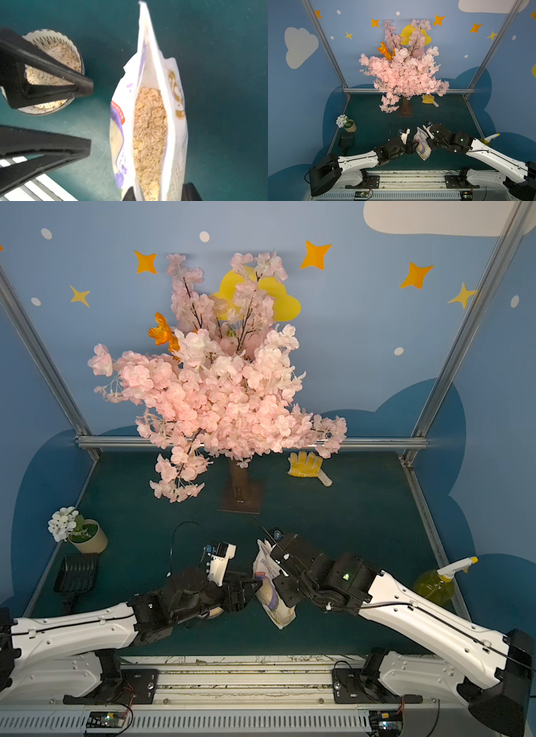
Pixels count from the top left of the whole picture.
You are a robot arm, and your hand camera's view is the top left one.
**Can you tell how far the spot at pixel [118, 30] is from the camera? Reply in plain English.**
About 31.2 cm from the camera.

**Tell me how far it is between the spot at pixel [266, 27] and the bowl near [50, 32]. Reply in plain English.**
~36.0 cm

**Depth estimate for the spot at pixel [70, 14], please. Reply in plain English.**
Its depth is about 32.8 cm.

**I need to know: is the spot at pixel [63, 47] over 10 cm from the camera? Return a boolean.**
true

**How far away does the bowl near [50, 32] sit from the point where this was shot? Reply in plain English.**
Maybe 26.8 cm.

